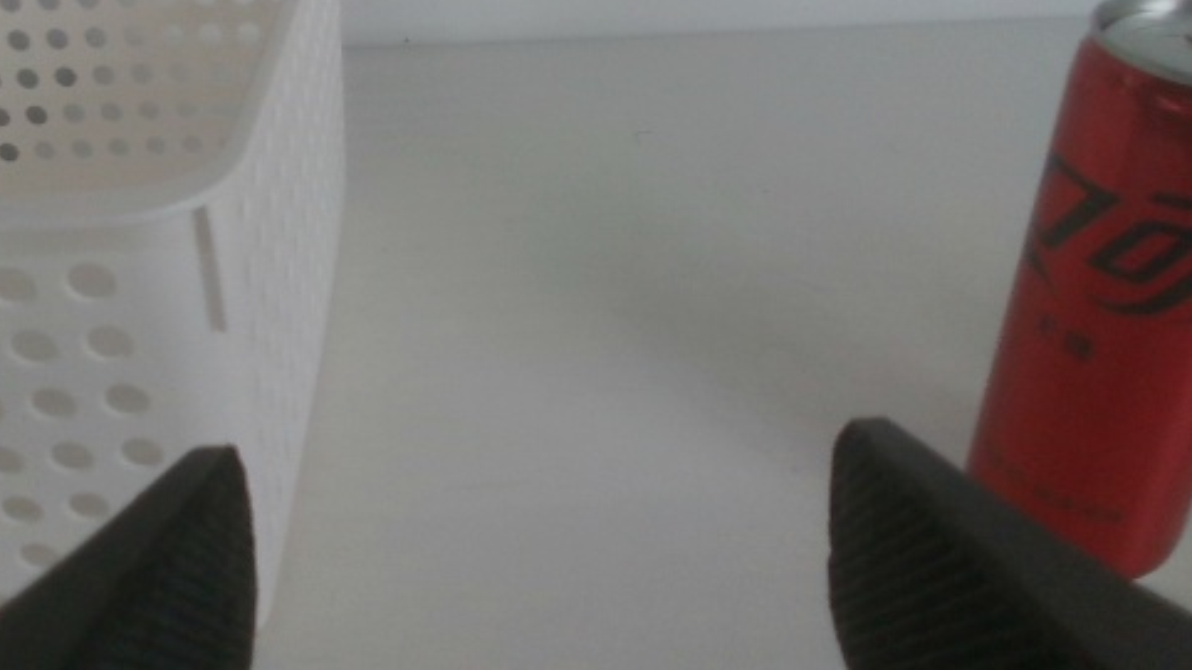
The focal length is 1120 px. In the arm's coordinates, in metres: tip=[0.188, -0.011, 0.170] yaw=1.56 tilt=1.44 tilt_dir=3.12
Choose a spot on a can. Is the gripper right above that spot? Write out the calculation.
Can: at (1148, 275)
Spot straight below the gripper: below the picture
Gap right in the picture ~ 0.126 m
Gap up in the picture ~ 0.105 m
Picture right, in the arm's axes = (cos(yaw), sin(yaw)) = (cos(1.56), sin(1.56)) = (0.011, 1.000)
Picture up, in the arm's axes = (-sin(yaw), cos(yaw)) = (-1.000, 0.011)
Move = gap right * picture right + gap up * picture up = 0.126 * (0.011, 1.000) + 0.105 * (-1.000, 0.011) = (-0.104, 0.127) m
Goal = tip + move = (0.188, -0.011) + (-0.104, 0.127) = (0.084, 0.116) m
Length of the move = sqrt((-0.104)**2 + 0.127**2) = 0.164 m
Lined up (within 0.02 m)? 0.164 >= 0.02, so no
